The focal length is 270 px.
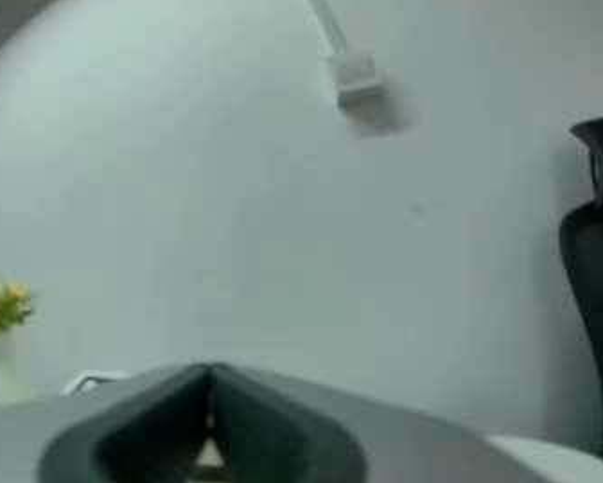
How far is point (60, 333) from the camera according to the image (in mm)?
499

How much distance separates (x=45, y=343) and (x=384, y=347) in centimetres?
84.2

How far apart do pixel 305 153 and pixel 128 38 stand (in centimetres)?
58.6

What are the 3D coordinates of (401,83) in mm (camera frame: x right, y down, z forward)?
(211, -301, 502)

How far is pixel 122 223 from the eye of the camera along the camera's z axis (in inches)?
19.80

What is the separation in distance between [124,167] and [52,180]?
26.1cm

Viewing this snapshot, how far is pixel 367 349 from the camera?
49.2 cm

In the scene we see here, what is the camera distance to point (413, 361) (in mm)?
490

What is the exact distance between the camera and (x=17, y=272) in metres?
0.504

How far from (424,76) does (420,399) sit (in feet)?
1.997

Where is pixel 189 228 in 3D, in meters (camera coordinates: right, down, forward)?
(-0.219, -0.025, 0.501)

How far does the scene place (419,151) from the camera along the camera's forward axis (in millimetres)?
499

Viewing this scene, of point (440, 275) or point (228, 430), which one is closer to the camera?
point (228, 430)

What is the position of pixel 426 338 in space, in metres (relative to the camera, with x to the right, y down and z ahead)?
(0.232, 0.172, 0.492)

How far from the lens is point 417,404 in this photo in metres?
0.484

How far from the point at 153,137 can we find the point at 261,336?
480 millimetres

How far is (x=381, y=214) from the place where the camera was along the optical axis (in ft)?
1.634

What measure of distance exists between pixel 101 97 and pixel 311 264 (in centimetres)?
65.9

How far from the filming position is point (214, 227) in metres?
0.501

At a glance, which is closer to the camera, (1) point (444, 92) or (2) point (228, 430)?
(2) point (228, 430)

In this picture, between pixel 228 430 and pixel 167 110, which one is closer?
pixel 228 430
